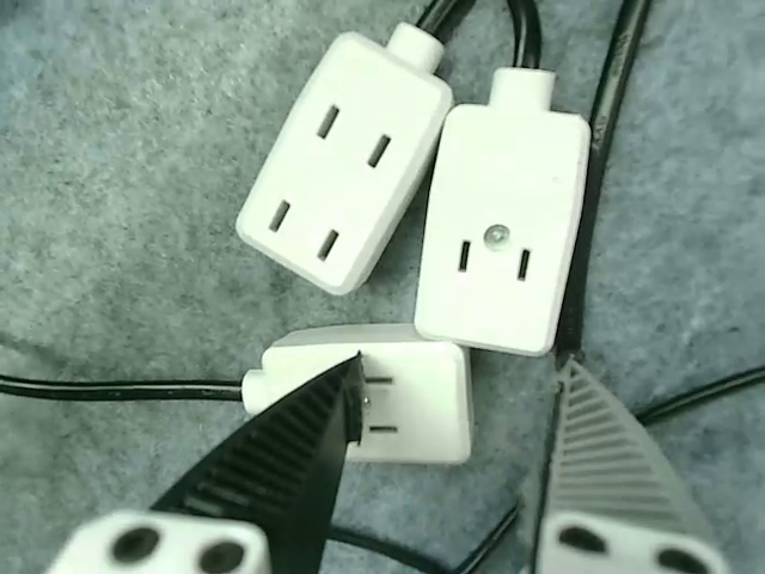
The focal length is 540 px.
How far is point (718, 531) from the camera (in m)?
0.133
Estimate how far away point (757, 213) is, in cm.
11.2
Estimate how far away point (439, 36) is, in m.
0.114
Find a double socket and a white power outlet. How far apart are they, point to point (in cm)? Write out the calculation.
Double socket: at (344, 162), depth ≈ 10.5 cm
White power outlet: at (502, 227), depth ≈ 10.5 cm
Gap in the image plane ≈ 3.3 cm
Depth gap = 10.5 − 10.5 = 0.0 cm
Distance = √(gap in the image plane² + depth gap²) = √(3.3² + 0.0²) = 3.3 cm
